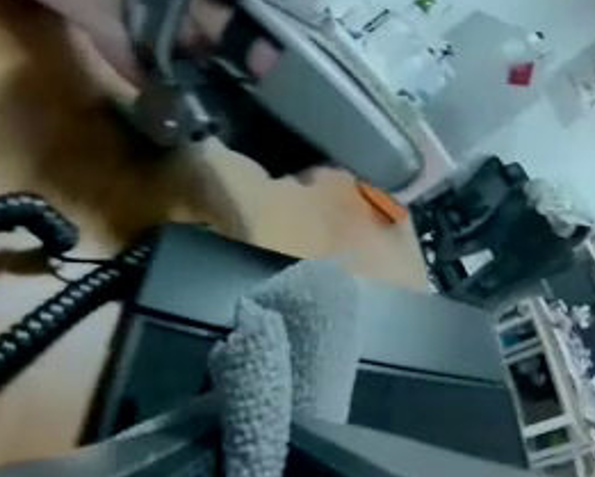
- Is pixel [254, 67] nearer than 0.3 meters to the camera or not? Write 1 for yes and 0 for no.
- 1
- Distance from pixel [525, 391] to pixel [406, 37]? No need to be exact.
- approx. 3.27 meters
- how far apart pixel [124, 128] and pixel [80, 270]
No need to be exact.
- approx. 0.11 meters
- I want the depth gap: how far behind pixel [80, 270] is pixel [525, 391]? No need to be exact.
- approx. 2.76 meters
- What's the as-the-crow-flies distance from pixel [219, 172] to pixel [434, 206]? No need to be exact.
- approx. 2.78 meters
